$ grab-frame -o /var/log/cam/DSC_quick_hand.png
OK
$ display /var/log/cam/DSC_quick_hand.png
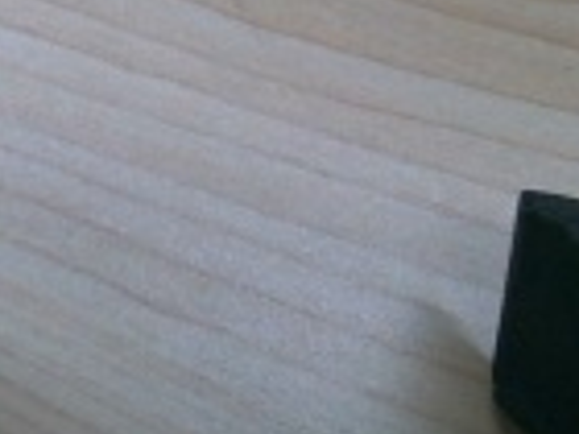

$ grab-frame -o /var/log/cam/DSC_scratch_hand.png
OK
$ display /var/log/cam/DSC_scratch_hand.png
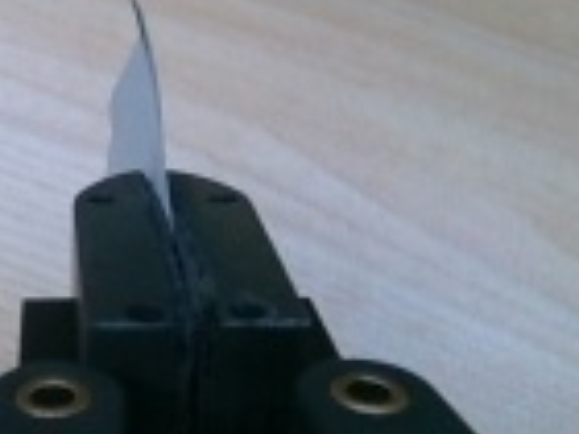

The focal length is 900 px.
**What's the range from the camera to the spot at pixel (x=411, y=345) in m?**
Roughly 0.200 m

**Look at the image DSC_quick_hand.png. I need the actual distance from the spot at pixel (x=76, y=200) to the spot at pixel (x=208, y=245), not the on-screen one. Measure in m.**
Roughly 0.017 m

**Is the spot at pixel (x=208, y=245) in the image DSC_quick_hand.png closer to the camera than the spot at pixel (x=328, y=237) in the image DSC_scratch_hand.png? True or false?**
True

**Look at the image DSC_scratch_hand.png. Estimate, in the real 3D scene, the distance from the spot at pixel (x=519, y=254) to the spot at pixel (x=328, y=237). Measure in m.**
Roughly 0.041 m

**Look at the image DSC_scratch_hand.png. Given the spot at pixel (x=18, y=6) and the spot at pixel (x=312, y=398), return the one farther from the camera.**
The spot at pixel (x=18, y=6)

